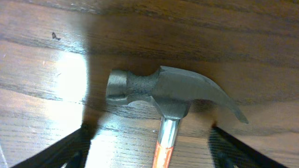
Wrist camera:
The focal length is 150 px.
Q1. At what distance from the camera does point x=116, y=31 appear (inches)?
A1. Looks like 2.6 inches.

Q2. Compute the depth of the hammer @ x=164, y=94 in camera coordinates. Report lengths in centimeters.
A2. It's 6.6 centimeters away.

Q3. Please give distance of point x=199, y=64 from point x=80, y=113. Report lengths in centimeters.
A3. It's about 7.2 centimeters.

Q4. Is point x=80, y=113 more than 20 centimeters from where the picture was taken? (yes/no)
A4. No.

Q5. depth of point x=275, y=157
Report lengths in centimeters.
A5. Point x=275, y=157 sits about 10.9 centimeters away.

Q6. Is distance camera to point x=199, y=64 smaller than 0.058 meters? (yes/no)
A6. No.

